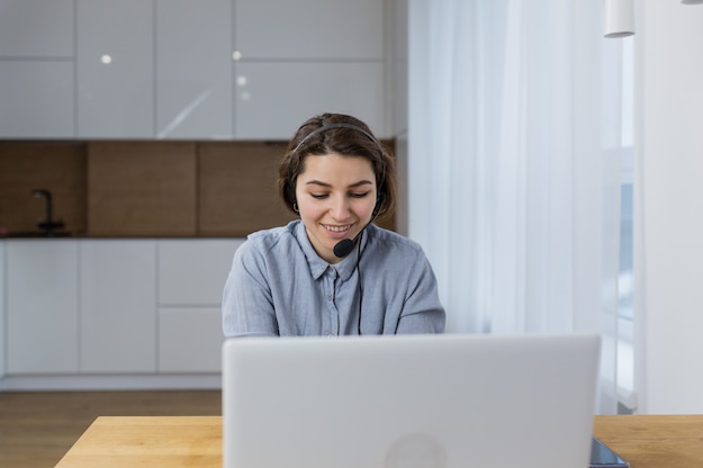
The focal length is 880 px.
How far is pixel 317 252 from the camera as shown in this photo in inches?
75.2

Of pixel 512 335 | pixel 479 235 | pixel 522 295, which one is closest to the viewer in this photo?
pixel 512 335

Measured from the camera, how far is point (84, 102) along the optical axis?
5149 mm

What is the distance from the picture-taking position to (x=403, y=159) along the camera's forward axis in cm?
473

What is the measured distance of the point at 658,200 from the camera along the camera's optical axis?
2177 millimetres

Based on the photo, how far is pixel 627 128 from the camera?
2.40 meters

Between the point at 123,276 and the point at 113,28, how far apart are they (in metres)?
1.45

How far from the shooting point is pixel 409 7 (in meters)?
4.38

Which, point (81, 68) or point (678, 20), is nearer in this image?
point (678, 20)

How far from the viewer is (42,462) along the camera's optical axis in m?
3.62

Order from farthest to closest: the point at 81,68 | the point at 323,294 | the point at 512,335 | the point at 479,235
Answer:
the point at 81,68
the point at 479,235
the point at 323,294
the point at 512,335

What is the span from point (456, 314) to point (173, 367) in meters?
2.01

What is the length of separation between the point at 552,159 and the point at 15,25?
3.74 meters

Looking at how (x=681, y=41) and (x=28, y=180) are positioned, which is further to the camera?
(x=28, y=180)

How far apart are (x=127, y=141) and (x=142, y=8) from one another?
824 millimetres

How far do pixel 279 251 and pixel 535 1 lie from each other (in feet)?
4.33

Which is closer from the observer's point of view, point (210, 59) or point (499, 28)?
point (499, 28)

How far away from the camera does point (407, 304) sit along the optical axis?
188 centimetres

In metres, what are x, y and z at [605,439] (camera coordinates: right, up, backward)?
(0.41, -0.33, -1.41)

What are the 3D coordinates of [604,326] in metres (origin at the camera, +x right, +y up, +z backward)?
(0.67, -0.25, -2.32)

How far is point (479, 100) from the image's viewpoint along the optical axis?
3408 millimetres

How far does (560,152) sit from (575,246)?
0.31m

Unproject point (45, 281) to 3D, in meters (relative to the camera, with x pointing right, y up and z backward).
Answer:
(-1.76, -0.27, -5.02)
